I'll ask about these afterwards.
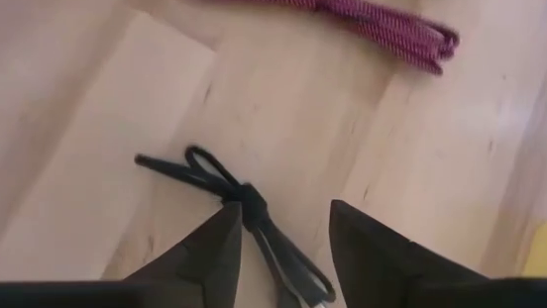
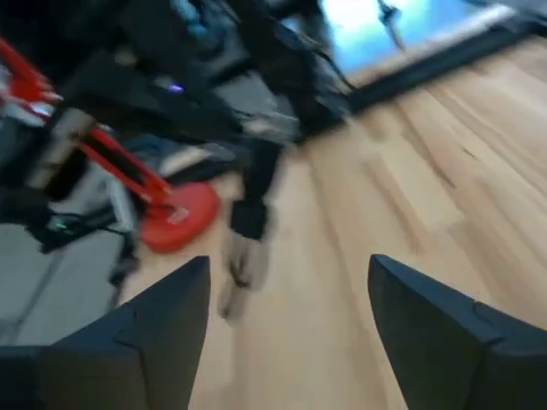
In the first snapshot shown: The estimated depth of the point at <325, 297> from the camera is 162 mm.
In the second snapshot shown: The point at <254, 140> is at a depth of 177 mm.
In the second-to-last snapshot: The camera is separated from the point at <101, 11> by 138 mm.
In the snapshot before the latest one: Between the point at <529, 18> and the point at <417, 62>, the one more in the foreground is the point at <417, 62>.
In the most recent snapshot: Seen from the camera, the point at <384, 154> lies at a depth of 529 mm.
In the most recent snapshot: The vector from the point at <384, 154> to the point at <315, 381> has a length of 326 mm.
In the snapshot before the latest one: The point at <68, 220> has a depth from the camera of 130 mm.
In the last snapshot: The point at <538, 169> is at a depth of 397 mm.
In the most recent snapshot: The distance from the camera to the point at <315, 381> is 327 mm.
